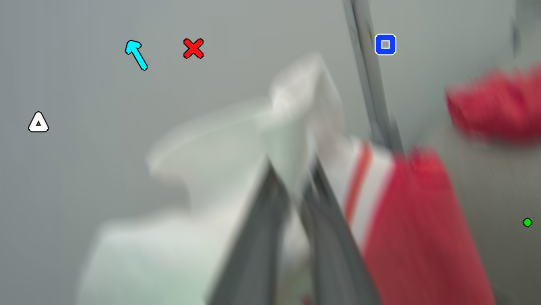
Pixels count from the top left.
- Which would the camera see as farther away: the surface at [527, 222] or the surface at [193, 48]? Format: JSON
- {"answer": "surface at [193, 48]"}
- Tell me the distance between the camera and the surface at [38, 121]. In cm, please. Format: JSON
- {"answer_cm": 36.8}
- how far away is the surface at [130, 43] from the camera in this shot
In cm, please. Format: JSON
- {"answer_cm": 40.5}
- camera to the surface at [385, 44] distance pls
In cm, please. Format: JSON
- {"answer_cm": 71.1}
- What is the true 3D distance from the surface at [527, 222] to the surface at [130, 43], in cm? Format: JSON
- {"answer_cm": 58.9}
